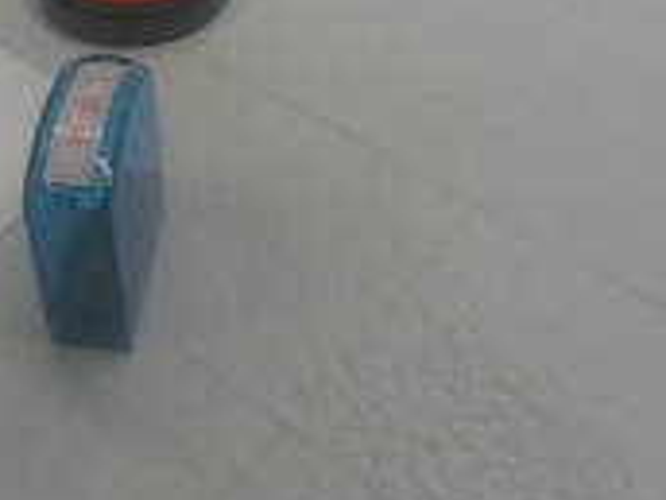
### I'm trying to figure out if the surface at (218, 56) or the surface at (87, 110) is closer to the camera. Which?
surface at (87, 110)

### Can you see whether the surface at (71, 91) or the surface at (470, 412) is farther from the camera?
surface at (470, 412)

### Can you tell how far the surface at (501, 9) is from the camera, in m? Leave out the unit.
0.311

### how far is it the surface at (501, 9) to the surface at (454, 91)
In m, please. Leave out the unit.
0.046

